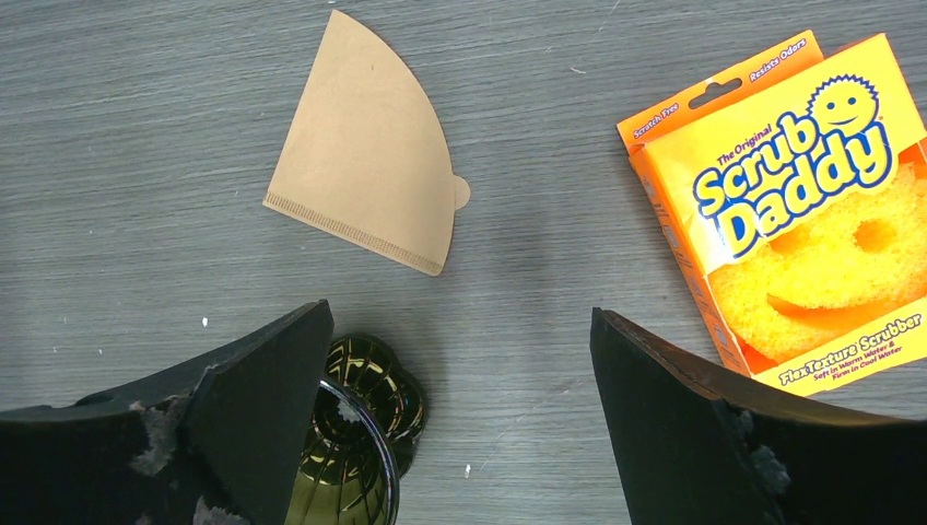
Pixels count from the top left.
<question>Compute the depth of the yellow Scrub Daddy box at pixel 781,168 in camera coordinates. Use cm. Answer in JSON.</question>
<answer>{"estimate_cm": 20.1}</answer>
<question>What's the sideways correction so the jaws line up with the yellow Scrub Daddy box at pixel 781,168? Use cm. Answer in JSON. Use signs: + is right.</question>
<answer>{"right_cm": 13.8}</answer>
